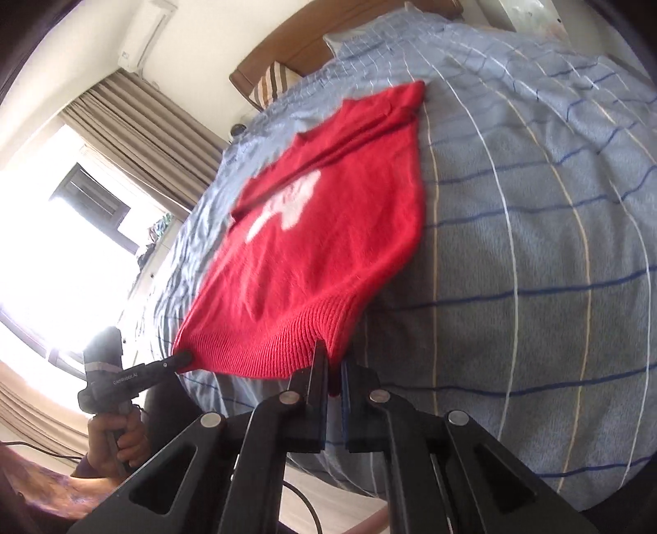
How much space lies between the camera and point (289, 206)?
0.28 metres

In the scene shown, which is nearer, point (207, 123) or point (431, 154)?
point (431, 154)

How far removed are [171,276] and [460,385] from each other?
2.522 ft

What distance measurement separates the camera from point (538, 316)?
93mm

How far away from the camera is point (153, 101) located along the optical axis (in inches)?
61.30

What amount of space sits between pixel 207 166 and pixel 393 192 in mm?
2503

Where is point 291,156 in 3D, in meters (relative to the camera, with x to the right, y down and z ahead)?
(-0.080, -0.245, 0.446)

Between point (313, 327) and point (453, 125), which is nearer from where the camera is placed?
point (313, 327)

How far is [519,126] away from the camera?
0.14 meters

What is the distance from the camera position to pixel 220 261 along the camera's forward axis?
0.35 m

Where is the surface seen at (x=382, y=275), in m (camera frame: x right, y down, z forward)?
(0.028, -0.003, 0.139)

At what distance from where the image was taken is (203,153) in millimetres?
2027

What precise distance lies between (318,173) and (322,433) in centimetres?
29.7

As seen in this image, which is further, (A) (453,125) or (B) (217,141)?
(B) (217,141)

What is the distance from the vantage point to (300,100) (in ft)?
3.36

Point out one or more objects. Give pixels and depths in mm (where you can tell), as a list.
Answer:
- curtained window [82,206]
- bed [534,247]: 103 mm
- striped pillow [273,82]: 1389 mm

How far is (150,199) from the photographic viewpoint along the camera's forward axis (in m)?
1.70

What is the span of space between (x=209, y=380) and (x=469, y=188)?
380 mm
